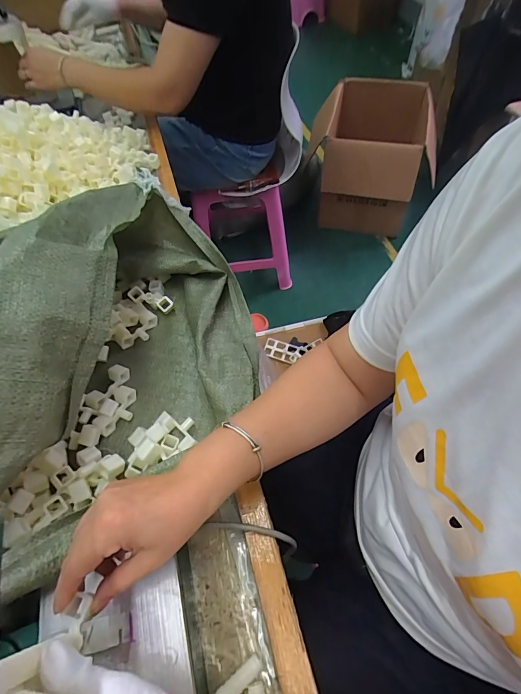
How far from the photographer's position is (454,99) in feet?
5.244

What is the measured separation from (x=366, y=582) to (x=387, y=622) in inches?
1.65

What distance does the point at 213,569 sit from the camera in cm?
37.1

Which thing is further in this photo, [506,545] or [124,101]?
[124,101]

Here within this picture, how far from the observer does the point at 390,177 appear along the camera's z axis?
4.377 ft

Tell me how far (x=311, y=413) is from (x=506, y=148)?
0.254m

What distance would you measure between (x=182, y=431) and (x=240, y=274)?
103.4 centimetres

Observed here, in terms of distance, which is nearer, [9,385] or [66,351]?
[9,385]

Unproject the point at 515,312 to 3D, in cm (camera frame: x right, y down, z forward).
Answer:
(14.2, -1.9, 20.6)

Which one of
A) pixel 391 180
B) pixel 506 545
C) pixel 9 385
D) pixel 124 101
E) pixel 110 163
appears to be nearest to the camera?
pixel 506 545

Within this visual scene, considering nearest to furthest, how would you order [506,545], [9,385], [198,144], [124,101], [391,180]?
[506,545] < [9,385] < [124,101] < [198,144] < [391,180]

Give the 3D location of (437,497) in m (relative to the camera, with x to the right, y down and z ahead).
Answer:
(0.126, 0.108, 0.265)

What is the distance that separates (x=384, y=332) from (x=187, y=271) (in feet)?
1.061

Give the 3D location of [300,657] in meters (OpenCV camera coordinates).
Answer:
(0.033, 0.263, 0.313)

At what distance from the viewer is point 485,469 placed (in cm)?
22.3

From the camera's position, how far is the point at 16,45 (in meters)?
0.823

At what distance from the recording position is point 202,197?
1.133 metres

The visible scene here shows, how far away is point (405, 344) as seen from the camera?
28.2 centimetres

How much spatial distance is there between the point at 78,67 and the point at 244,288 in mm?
826

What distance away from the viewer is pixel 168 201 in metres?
0.536

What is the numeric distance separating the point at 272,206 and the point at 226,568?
1077 mm

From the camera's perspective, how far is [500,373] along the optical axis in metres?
0.213

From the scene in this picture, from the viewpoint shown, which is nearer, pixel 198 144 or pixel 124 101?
pixel 124 101
